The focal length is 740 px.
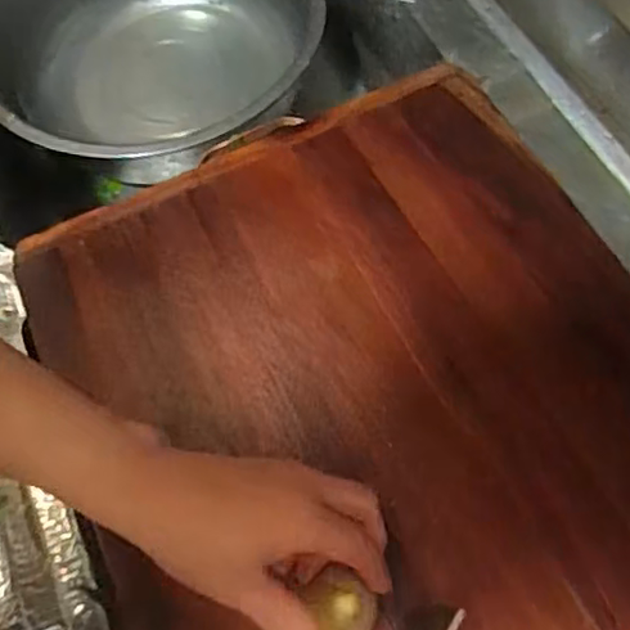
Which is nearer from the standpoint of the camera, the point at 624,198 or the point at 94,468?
the point at 94,468

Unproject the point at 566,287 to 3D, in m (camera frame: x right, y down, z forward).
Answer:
(0.182, -0.021, 0.527)

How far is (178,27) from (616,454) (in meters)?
0.70

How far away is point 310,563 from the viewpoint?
17.34 inches

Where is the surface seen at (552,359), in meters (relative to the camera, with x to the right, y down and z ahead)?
(0.162, 0.029, 0.503)

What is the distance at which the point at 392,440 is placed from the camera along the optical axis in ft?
1.62

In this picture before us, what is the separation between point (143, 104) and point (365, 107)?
1.208 feet

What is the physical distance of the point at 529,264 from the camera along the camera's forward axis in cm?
53.8

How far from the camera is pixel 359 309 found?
1.743 feet

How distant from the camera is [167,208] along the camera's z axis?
1.823ft

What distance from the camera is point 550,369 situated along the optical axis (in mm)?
500

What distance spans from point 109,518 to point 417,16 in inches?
21.50

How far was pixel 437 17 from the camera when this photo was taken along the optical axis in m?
0.69

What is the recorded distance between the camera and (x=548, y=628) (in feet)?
1.45

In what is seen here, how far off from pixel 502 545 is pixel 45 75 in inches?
27.51

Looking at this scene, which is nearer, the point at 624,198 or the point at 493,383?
the point at 493,383

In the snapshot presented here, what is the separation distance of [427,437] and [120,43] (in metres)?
0.64

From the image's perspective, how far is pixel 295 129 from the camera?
1.906ft

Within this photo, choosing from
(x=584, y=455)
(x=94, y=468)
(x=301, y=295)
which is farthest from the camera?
(x=301, y=295)

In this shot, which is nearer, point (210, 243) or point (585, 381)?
point (585, 381)

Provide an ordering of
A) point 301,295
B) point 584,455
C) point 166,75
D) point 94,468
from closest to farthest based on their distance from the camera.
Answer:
point 94,468, point 584,455, point 301,295, point 166,75

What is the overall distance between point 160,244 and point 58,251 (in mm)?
71

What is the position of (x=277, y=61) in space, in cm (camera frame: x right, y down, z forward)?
(-4.5, -29.9, 84.8)
